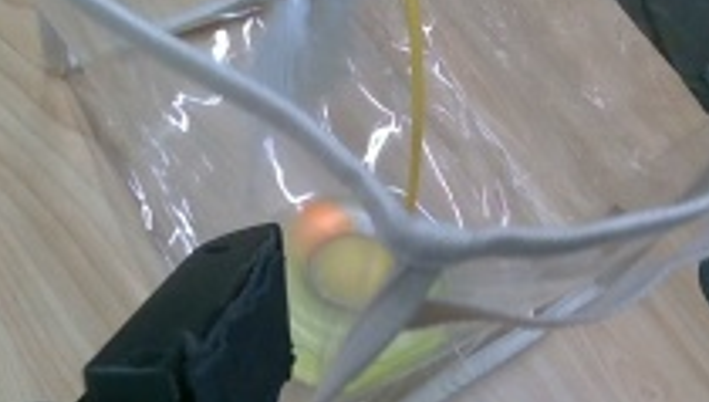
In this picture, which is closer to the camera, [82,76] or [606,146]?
[82,76]

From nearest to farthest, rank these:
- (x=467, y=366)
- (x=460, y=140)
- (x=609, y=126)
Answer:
1. (x=467, y=366)
2. (x=460, y=140)
3. (x=609, y=126)

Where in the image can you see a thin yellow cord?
(416, 48)

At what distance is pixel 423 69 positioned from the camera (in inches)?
17.29

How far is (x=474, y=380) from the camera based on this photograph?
1.163 feet

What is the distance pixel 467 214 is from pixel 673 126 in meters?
0.169

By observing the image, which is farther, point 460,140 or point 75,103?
point 460,140

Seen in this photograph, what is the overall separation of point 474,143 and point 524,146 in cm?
3.2

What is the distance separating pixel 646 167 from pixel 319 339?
234 millimetres

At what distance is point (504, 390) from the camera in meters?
0.357

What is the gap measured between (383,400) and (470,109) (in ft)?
0.598

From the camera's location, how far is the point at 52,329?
13.09 inches

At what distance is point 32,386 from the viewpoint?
320 mm

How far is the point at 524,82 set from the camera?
0.451 m

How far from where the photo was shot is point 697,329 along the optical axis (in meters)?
0.394

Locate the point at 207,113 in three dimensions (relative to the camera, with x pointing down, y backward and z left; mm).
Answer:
(-45, -395, 74)

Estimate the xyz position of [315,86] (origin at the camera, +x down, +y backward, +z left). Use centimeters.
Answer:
(-6.4, -41.8, 2.0)

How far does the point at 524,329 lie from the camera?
357mm
